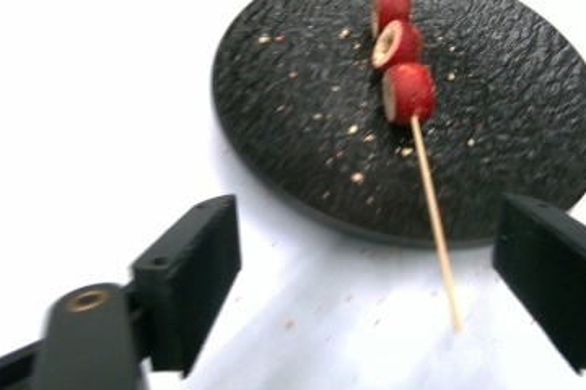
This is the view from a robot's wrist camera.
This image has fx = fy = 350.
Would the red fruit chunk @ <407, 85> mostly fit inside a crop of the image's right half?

yes

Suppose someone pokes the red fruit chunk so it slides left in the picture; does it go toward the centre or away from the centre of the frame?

toward the centre

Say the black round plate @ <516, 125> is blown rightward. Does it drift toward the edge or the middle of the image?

the edge

